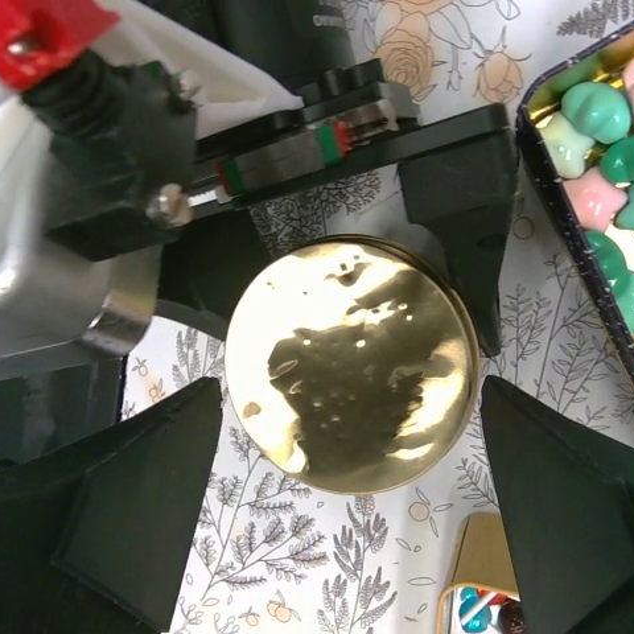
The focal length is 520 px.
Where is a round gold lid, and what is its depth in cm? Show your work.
Pixel: (353, 349)
Edges: (263, 272), (439, 457)
Size in the image = √((439 − 263)² + (457 − 272)²) = 255 px
Actual size ≈ 8.0 cm
Depth = focal length × actual size / size in the image = 520 × 8.0 / 255 = 16.3 cm
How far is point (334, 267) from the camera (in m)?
0.16
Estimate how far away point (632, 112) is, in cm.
16.8
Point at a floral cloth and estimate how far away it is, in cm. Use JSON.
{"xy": [289, 558], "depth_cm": 26.1}
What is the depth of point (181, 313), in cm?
17.4
